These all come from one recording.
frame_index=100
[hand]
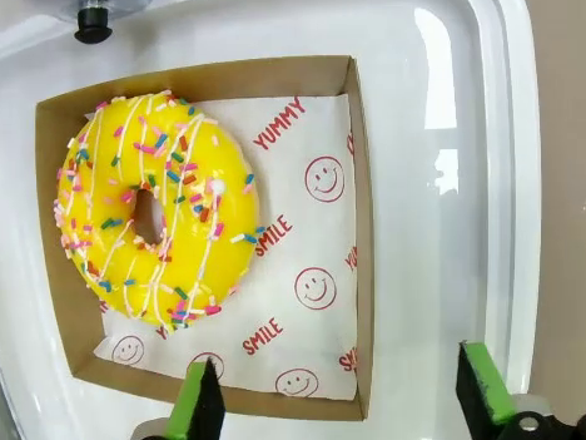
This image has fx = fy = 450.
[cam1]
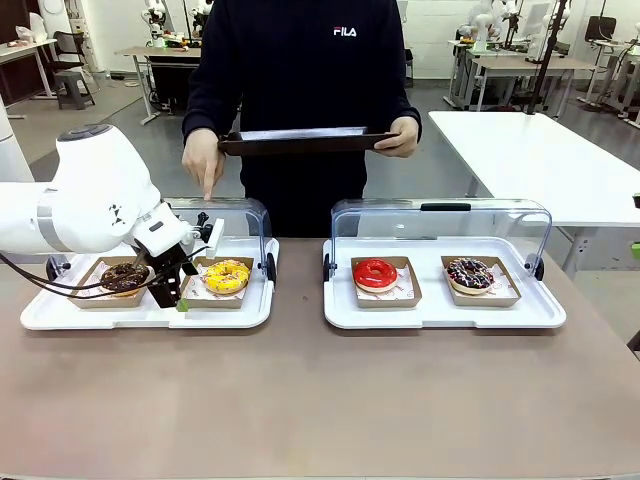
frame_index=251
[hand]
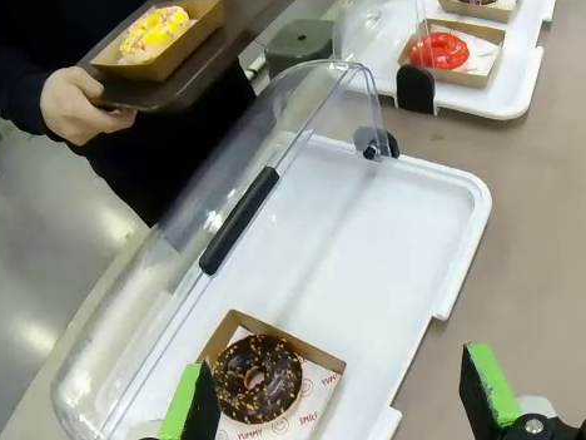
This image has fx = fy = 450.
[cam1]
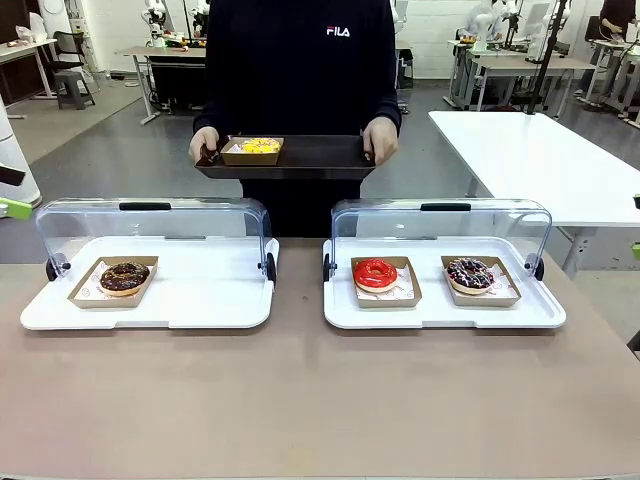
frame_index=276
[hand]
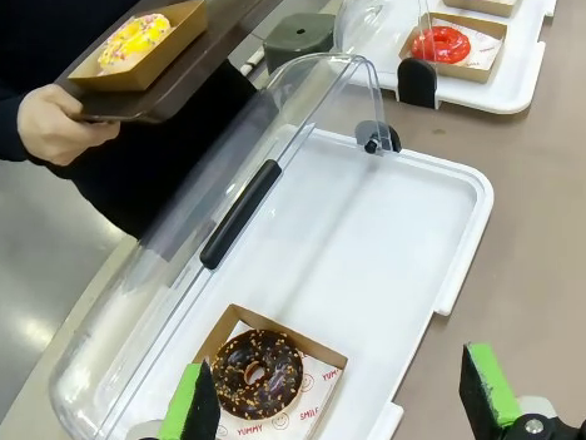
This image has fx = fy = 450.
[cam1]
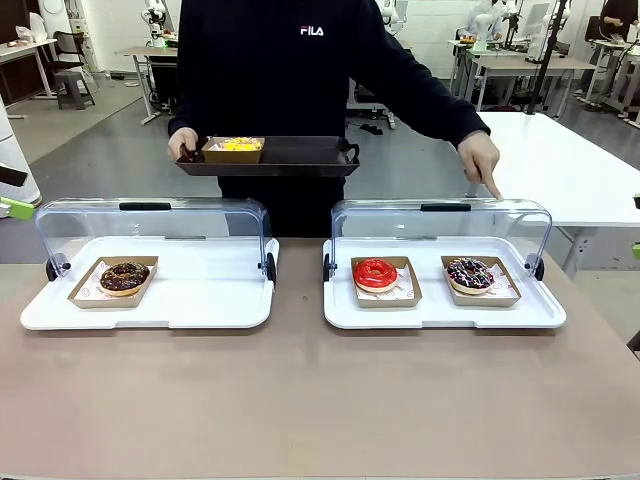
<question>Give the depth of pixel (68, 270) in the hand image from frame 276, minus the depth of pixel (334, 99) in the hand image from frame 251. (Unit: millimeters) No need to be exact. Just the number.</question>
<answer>1474</answer>
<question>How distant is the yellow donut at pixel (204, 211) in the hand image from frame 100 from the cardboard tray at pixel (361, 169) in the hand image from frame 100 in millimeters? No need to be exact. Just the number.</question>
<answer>59</answer>
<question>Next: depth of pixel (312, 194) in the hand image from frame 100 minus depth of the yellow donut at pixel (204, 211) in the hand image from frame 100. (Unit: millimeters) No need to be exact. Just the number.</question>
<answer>24</answer>
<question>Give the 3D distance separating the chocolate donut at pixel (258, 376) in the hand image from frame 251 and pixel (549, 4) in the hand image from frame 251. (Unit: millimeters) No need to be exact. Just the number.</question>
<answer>764</answer>
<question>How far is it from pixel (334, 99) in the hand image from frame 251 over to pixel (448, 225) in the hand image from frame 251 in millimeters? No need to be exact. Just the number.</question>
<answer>201</answer>
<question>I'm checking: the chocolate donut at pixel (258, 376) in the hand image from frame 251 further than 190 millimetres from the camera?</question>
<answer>Yes.</answer>
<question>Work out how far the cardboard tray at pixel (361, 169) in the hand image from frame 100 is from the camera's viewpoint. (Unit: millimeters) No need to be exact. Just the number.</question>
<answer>165</answer>
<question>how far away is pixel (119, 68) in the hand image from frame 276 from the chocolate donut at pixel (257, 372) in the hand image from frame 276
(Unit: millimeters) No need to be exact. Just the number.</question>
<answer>326</answer>
